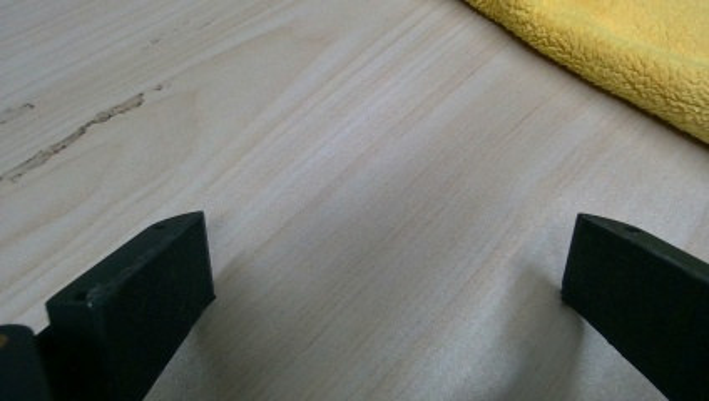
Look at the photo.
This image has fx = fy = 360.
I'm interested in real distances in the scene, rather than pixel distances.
I'd like to know the distance between the point at column 189, row 324 and the point at column 345, row 162.
approximately 6.4 cm
Compare the point at column 547, row 366 with the point at column 602, row 104: which one is closer to the camera?
the point at column 547, row 366
Which is closer to where the photo was taken from, the point at column 189, row 324 or the point at column 571, row 172?
the point at column 189, row 324
